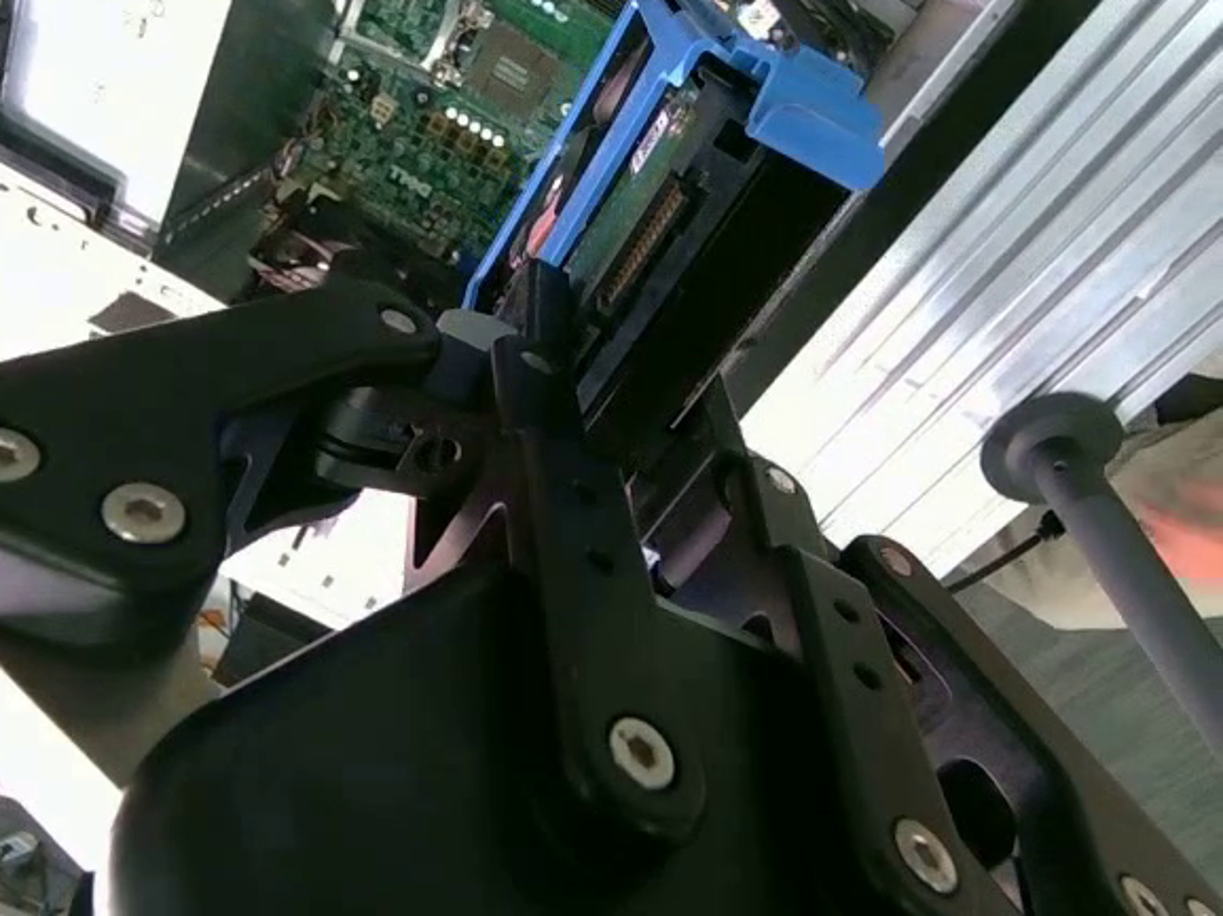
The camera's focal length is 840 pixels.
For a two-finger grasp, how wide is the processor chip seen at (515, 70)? 42 mm
